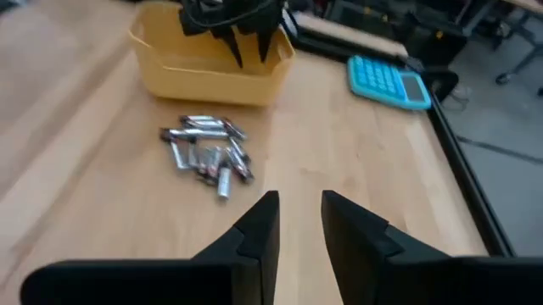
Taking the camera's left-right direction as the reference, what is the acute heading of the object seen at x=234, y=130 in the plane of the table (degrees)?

about 30 deg

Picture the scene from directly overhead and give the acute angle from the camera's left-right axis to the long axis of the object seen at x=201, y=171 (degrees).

about 89 deg

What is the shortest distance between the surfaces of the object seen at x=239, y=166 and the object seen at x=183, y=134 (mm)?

about 17 millimeters

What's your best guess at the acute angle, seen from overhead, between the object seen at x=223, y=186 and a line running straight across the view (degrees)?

about 88 deg

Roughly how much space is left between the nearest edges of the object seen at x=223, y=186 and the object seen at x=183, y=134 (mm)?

about 38 millimeters

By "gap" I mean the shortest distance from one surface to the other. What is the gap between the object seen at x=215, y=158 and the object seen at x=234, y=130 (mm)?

about 29 millimeters

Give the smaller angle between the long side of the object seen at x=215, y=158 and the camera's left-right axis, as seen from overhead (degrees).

about 89 deg

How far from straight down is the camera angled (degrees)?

about 43 deg

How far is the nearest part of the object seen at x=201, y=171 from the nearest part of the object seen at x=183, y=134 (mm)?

about 17 millimeters

